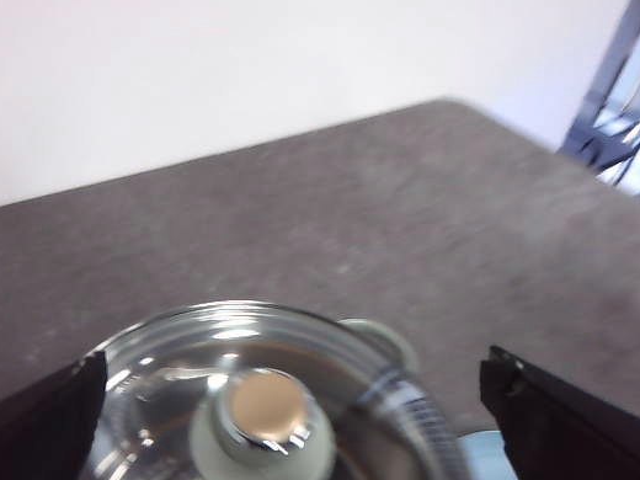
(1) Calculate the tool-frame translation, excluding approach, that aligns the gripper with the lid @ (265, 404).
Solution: 1.5 centimetres to the left, 8.9 centimetres down
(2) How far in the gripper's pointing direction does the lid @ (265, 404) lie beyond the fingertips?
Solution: 11.0 centimetres
